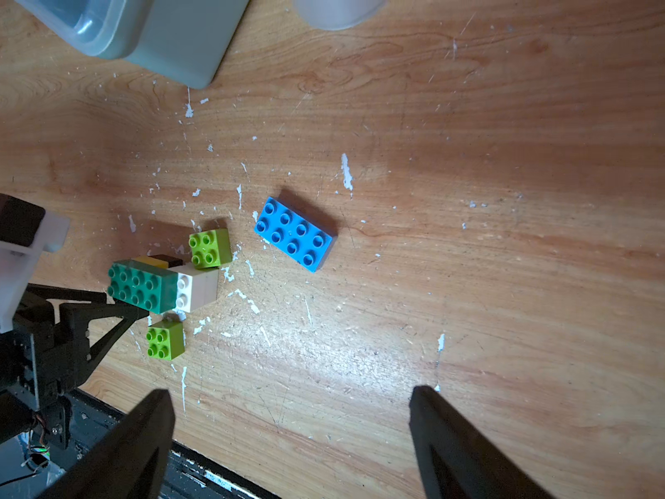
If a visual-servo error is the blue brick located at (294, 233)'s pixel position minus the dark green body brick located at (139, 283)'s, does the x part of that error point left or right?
right
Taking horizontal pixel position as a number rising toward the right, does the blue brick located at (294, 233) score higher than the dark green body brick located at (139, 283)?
yes
